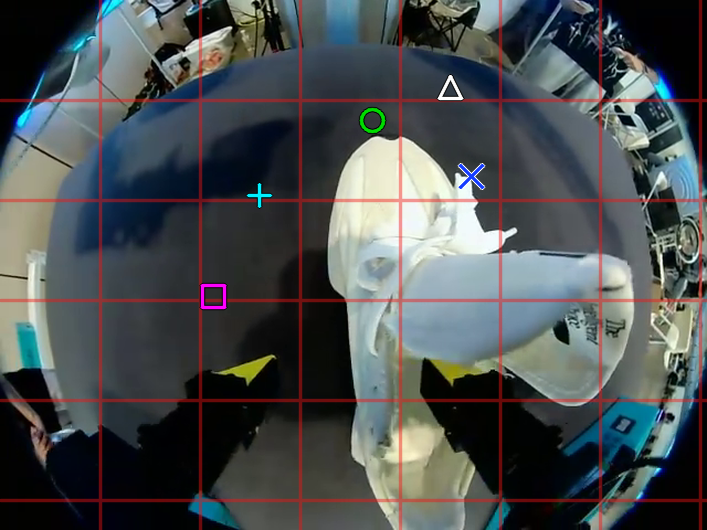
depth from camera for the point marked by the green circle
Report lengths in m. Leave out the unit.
0.204

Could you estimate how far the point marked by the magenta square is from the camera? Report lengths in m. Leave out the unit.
0.187

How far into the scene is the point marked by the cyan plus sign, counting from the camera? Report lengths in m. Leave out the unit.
0.195

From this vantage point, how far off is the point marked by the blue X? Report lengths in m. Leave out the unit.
0.199

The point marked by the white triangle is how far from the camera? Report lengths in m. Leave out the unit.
0.212

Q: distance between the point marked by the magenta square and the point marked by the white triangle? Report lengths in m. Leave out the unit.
0.363

